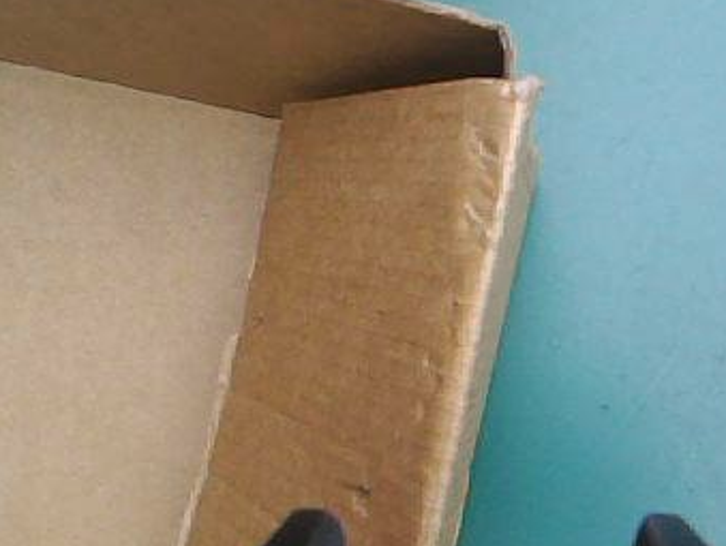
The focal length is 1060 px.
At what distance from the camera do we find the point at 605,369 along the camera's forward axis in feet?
0.928

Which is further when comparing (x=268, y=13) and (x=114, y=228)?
(x=114, y=228)

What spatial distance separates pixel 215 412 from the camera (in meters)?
0.298

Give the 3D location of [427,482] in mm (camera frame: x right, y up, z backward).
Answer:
(11, -37, -185)

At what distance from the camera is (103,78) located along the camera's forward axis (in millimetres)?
309

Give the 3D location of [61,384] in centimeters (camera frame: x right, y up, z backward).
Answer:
(-8.4, -3.1, -30.7)

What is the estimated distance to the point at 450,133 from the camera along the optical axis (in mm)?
204

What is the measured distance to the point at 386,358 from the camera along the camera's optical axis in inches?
8.14

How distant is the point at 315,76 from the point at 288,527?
0.160 meters

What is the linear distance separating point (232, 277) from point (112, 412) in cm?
5.0

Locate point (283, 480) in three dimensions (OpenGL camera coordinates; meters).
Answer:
(-0.017, -0.046, -0.237)

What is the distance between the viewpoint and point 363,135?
0.786 ft

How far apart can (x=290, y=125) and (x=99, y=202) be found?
0.062m

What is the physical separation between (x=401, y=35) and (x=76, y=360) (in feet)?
0.484

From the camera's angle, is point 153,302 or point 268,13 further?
point 153,302

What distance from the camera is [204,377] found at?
30.0 cm

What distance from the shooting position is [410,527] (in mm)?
186

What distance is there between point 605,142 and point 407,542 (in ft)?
0.482

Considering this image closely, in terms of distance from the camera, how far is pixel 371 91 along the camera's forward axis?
0.836 feet

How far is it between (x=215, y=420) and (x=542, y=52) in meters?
0.137
